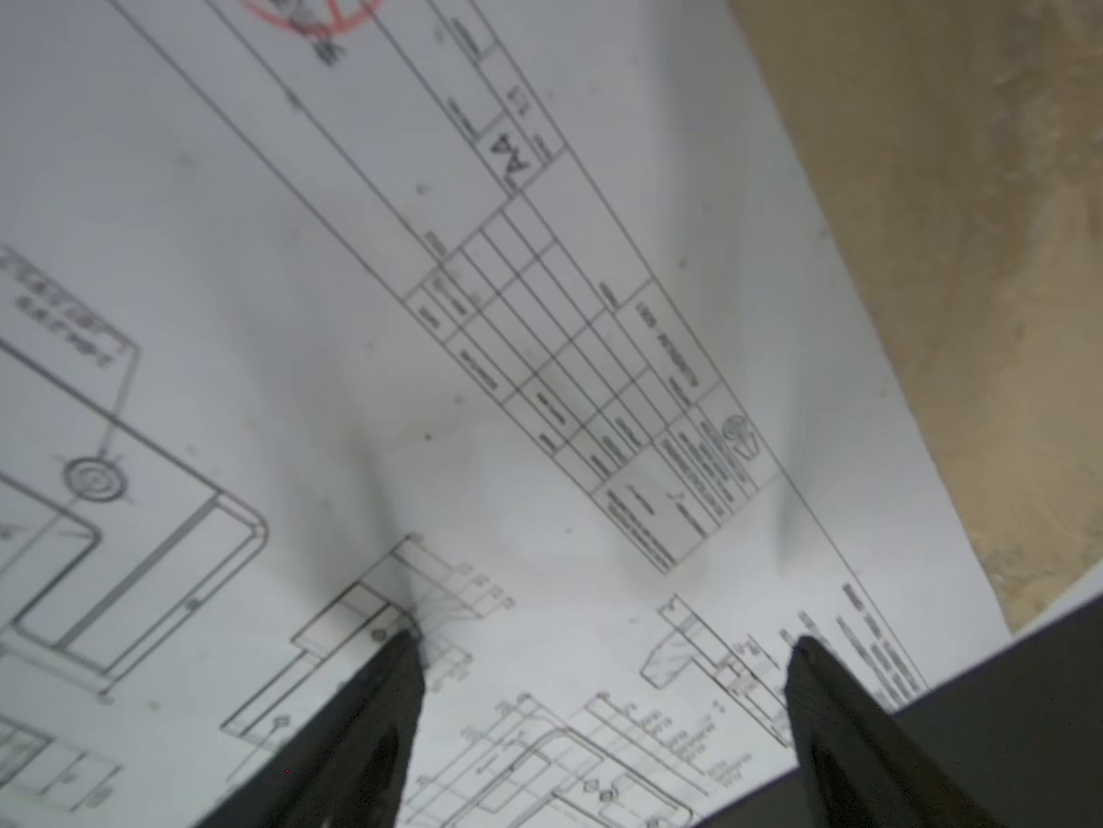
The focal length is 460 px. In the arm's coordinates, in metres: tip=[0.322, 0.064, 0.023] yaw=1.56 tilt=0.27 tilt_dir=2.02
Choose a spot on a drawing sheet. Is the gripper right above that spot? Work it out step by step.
Drawing sheet: at (547, 323)
Spot straight below the gripper: (597, 612)
Gap right in the picture ≈ -0.009 m
Gap up in the picture ≈ 0.064 m
Picture right, in the arm's axes = (cos(yaw), sin(yaw)) = (cos(1.56), sin(1.56)) = (0.011, 1.000)
Picture up, in the arm's axes = (-sin(yaw), cos(yaw)) = (-1.000, 0.011)
Move = gap right × picture right + gap up × picture up = -0.009 × (0.011, 1.000) + 0.064 × (-1.000, 0.011) = (-0.064, -0.008) m
Goal = tip + move = (0.322, 0.064) + (-0.064, -0.008) = (0.258, 0.056) m
Length of the move = √((-0.064)² + (-0.008)²) = 0.064 m
Lined up (within 0.02 m)? 0.064 ≥ 0.02, so no
